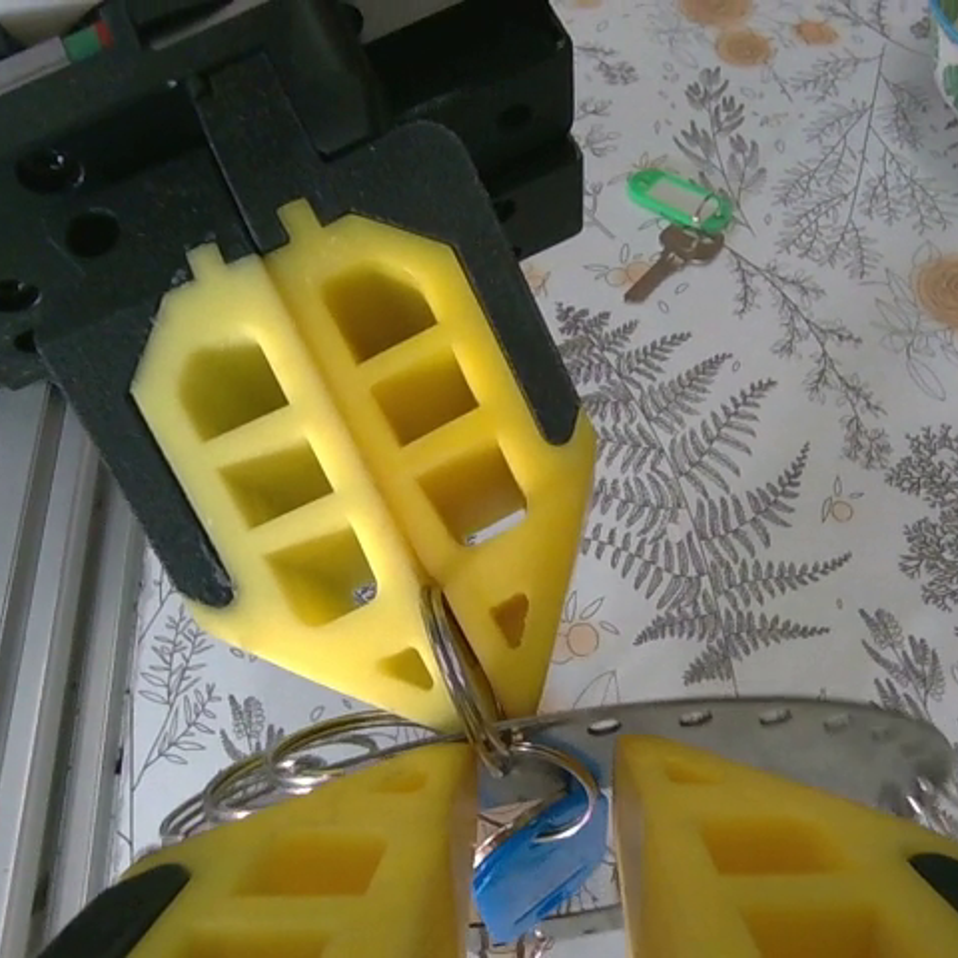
Which direction, left or right, would you tug the green key seen at (681, 200) to get it farther from the middle of the image? Return JSON.
Answer:
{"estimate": "right"}
Which side of the blue key seen at (525, 877), left or right in the image, would need padding to protect it from a sideways knock against the green key seen at (681, 200)? Return JSON.
Answer:
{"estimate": "right"}
If a flash went off at the camera, which object would its light reach last, the blue key seen at (525, 877) or the green key seen at (681, 200)? Return JSON.
Answer:
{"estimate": "the green key"}
